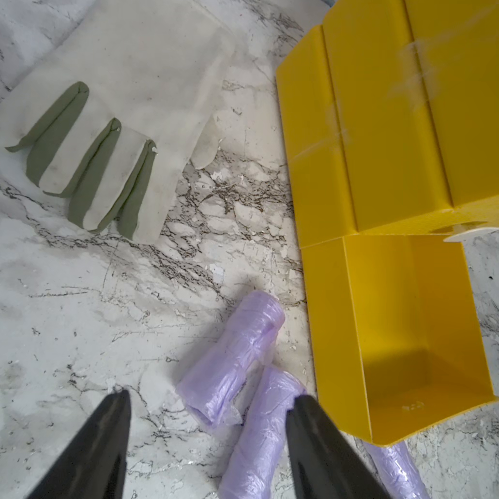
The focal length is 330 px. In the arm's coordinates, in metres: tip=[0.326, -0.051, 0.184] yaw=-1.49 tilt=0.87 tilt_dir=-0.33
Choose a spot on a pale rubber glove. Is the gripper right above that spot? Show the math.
Pale rubber glove: pixel (109, 111)
Spot straight below the gripper: (105, 363)
Gap right in the image: about -0.017 m
Gap up in the image: about 0.189 m
Image right, in the arm's axes = (cos(yaw), sin(yaw)) = (cos(-1.49), sin(-1.49)) = (0.081, -0.997)
Image up, in the arm's axes = (-sin(yaw), cos(yaw)) = (0.997, 0.081)
Move = gap right * image right + gap up * image up = -0.017 * (0.081, -0.997) + 0.189 * (0.997, 0.081) = (0.187, 0.032) m
Target = tip + move = (0.326, -0.051) + (0.187, 0.032) = (0.513, -0.019) m
Distance to move = sqrt(0.187^2 + 0.032^2) = 0.190 m
Lined up (within 0.02 m)? 0.190 >= 0.02, so no
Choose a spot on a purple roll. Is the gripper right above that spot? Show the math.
Purple roll: pixel (245, 481)
Spot straight below the gripper: (105, 363)
Gap right in the image: about 0.102 m
Gap up in the image: about -0.077 m
Image right, in the arm's axes = (cos(yaw), sin(yaw)) = (cos(-1.49), sin(-1.49)) = (0.081, -0.997)
Image up, in the arm's axes = (-sin(yaw), cos(yaw)) = (0.997, 0.081)
Move = gap right * image right + gap up * image up = 0.102 * (0.081, -0.997) + (-0.077) * (0.997, 0.081) = (-0.069, -0.108) m
Target = tip + move = (0.326, -0.051) + (-0.069, -0.108) = (0.257, -0.159) m
Distance to move = sqrt((-0.069)^2 + (-0.108)^2) = 0.128 m
Lined up (within 0.02 m)? 0.128 >= 0.02, so no
